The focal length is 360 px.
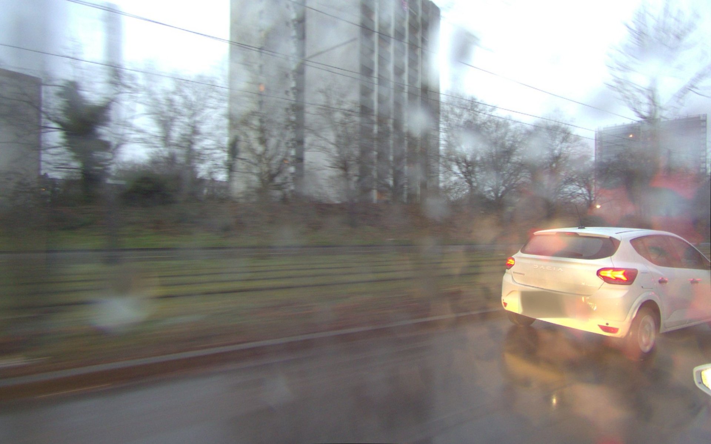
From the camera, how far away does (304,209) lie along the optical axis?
29.3 metres

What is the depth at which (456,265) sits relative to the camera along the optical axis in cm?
1213

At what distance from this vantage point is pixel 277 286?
7817 mm

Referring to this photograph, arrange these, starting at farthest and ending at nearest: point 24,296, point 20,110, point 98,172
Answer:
point 98,172
point 20,110
point 24,296

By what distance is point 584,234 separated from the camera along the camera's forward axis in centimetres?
415

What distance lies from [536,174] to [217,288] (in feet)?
136

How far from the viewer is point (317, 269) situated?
10.7 m

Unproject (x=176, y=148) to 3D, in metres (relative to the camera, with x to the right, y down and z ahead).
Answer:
(-11.55, -4.67, 23.15)

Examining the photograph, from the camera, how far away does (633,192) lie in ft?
96.0

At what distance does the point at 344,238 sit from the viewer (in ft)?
87.5

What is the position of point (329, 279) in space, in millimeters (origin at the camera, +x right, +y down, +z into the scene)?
(-687, 1266, 8716)

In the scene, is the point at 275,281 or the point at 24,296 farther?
the point at 275,281

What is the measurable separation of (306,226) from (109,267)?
16525 mm

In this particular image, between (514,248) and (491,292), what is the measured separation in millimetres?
594

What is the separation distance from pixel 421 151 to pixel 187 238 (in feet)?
63.2

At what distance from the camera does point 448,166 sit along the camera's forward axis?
19535 millimetres

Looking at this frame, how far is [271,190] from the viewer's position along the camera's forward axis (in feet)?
98.9

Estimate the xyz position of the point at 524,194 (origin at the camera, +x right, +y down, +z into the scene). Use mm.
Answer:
(21500, -3732, 46980)

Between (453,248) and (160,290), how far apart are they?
1633cm

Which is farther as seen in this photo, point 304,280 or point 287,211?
point 287,211

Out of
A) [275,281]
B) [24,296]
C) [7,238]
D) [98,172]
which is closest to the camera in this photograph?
[24,296]

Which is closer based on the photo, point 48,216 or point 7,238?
point 7,238

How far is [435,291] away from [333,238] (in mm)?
19560
